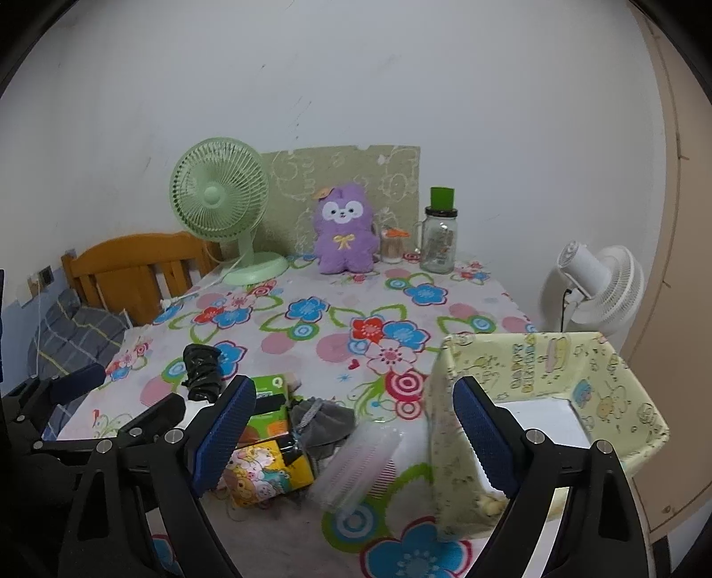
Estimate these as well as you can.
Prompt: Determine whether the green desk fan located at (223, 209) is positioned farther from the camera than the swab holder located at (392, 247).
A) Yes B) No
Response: B

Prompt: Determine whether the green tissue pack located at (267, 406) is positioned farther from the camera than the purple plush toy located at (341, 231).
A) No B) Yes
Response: A

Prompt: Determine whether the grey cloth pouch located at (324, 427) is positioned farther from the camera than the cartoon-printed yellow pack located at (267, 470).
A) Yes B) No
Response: A

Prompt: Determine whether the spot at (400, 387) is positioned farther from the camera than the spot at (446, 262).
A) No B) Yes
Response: A

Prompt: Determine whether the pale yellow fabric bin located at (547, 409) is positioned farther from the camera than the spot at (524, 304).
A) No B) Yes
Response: A

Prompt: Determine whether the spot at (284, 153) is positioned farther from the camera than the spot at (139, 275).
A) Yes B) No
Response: B

